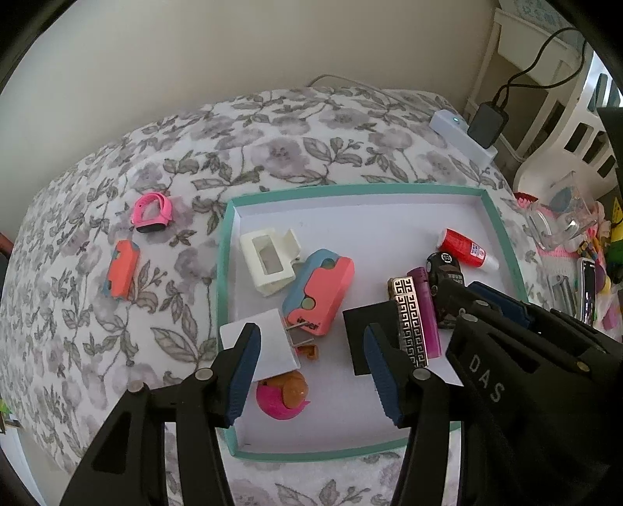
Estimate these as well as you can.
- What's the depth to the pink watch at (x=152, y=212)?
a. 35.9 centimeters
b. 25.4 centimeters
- b
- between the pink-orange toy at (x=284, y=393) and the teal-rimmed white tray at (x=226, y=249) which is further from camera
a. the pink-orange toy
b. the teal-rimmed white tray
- b
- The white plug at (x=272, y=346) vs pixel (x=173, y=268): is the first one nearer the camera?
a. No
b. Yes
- b
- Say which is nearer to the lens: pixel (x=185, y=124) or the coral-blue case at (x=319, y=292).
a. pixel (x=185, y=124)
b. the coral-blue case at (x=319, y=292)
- b
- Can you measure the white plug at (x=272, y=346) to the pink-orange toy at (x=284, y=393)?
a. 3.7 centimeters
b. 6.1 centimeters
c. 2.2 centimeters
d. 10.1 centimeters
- a
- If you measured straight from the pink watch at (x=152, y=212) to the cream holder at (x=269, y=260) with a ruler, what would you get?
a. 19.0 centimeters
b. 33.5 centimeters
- a
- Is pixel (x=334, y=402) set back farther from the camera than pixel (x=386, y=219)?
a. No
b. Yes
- a
